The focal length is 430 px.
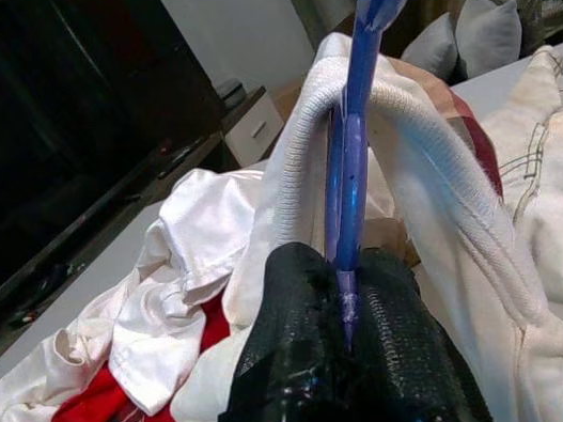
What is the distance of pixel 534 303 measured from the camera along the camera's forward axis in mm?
118

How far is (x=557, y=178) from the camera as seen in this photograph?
0.878ft

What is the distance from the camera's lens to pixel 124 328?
0.368 metres

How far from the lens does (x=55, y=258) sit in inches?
44.45

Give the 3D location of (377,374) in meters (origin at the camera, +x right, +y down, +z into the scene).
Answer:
(0.014, 0.023, 0.060)

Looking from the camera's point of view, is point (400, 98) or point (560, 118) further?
point (560, 118)

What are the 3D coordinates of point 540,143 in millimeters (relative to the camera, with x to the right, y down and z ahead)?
(182, -47, 295)

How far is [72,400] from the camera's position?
357mm

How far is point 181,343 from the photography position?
0.335 m

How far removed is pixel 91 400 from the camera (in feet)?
1.141

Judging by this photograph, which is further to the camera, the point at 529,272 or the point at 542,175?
the point at 542,175

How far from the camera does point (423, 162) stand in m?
0.111

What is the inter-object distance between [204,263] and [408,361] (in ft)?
0.934

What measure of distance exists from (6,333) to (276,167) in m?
1.042

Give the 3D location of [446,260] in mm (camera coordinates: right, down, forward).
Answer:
(47, 14, 122)

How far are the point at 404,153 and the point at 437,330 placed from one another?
5.8 cm

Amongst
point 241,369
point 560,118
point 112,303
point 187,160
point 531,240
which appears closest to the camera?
point 241,369

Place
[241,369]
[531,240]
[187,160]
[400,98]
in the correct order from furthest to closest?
[187,160], [531,240], [400,98], [241,369]

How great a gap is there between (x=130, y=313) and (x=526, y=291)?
329mm

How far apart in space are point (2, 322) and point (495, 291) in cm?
117.6

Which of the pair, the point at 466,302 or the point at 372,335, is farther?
the point at 466,302

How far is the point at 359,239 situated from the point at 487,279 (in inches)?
2.14

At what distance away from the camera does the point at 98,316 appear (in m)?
0.470
